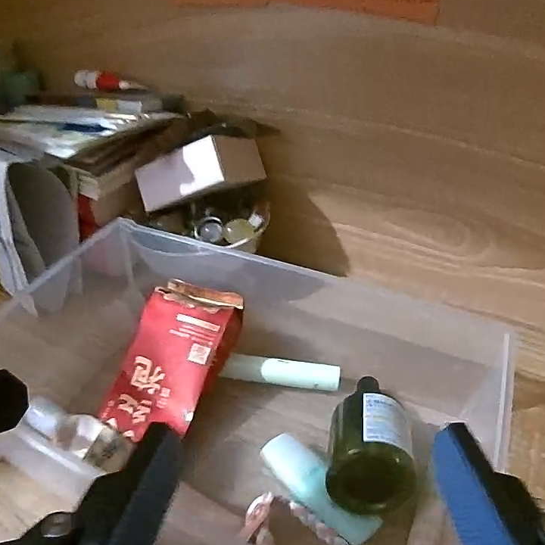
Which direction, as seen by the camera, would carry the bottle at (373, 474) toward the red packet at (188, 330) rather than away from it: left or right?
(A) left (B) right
(A)
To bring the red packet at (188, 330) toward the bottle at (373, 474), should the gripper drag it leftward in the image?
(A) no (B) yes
(A)
